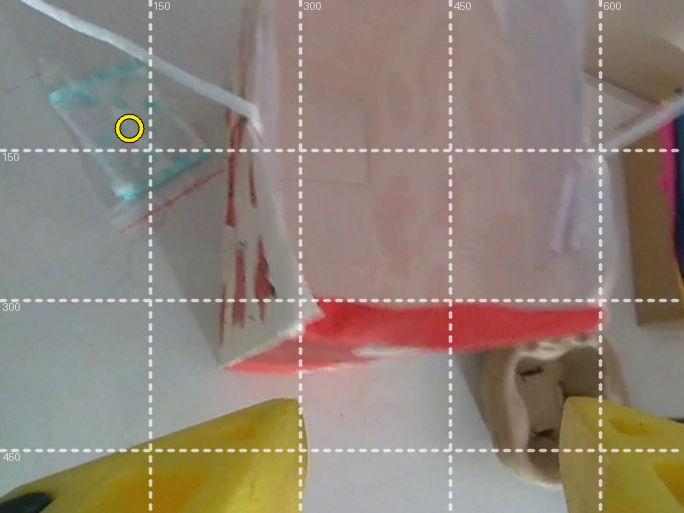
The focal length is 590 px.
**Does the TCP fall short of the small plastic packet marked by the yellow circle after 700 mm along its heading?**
no

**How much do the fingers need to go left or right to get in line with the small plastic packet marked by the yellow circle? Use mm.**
left 206 mm

